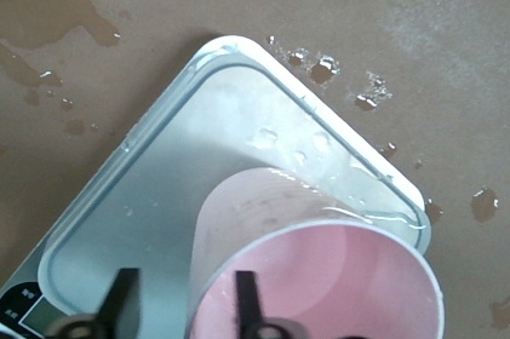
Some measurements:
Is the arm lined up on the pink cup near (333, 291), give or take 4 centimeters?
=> No.
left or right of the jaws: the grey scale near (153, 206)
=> Left.
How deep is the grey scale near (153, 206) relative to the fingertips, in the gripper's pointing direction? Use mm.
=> 45 millimeters.
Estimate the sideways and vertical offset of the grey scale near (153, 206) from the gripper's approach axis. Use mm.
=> 17 millimeters left, 28 millimeters up.
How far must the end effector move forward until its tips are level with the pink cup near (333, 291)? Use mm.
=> 39 millimeters.
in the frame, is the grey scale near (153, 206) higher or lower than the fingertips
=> Higher.
